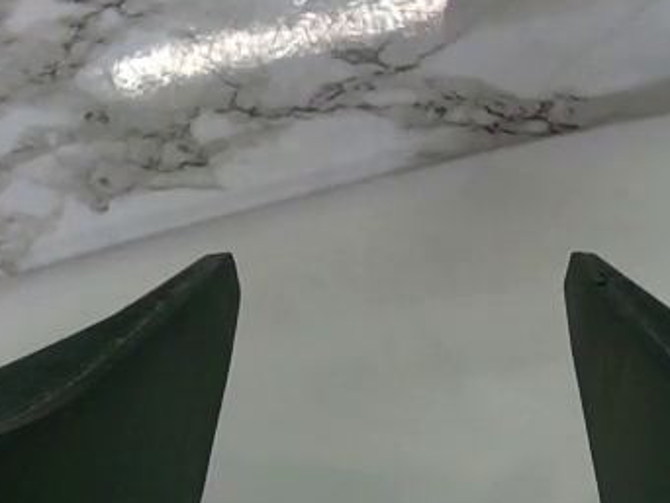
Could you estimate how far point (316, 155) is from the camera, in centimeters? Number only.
23.0
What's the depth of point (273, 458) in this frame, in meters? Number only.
0.280
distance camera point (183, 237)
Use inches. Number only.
10.0
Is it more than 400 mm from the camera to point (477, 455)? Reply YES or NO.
NO
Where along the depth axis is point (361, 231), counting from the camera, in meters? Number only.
0.235
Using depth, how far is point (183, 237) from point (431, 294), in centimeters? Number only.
8.2
